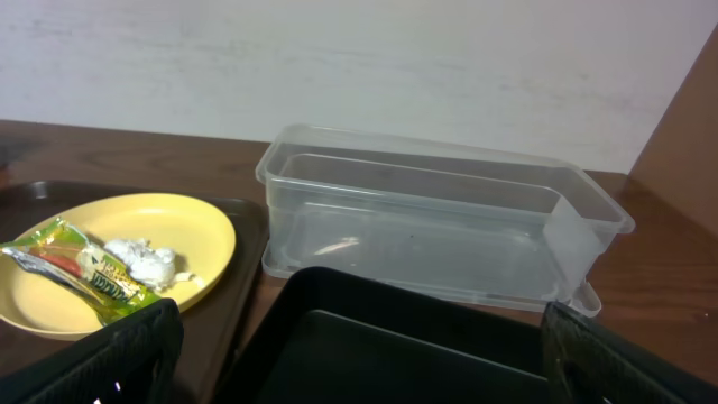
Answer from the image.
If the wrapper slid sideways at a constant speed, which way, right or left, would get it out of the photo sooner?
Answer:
left
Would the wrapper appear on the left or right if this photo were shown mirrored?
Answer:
right
